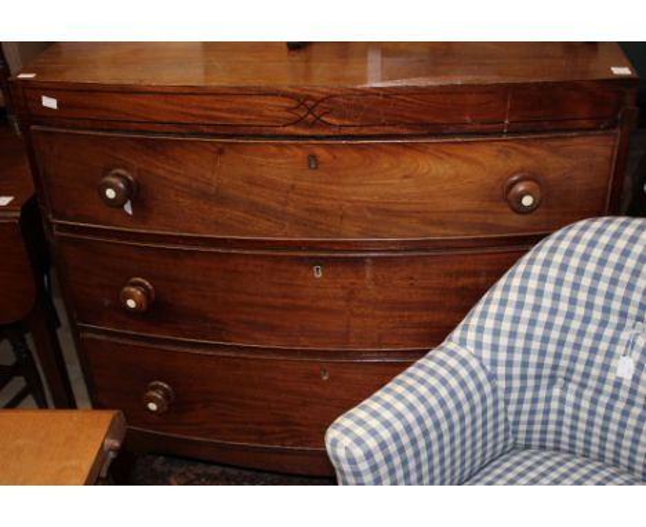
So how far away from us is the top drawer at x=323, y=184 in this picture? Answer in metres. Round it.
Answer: 1.91 metres
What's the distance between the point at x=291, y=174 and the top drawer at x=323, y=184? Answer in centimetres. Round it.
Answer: 5 centimetres
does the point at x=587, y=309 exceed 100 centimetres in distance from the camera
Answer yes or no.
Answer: yes
